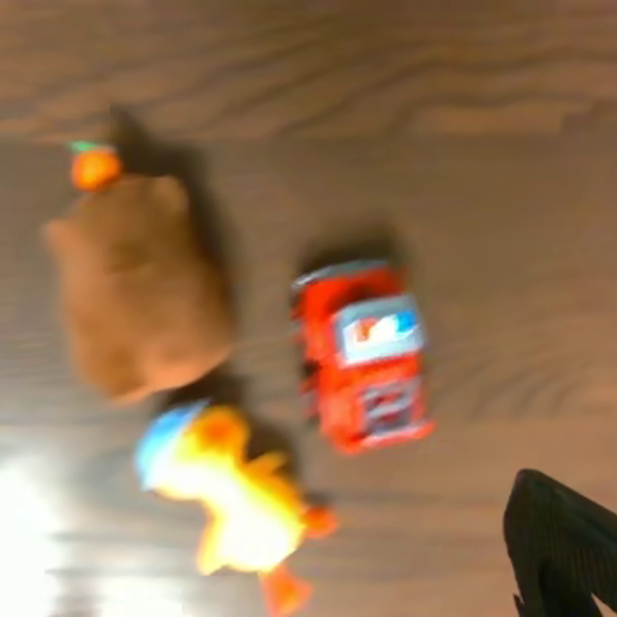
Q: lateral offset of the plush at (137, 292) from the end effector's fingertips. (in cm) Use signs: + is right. -4.5
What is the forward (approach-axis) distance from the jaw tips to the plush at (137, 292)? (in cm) 17.0
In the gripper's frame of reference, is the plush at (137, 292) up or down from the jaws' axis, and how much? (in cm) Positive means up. -3.2
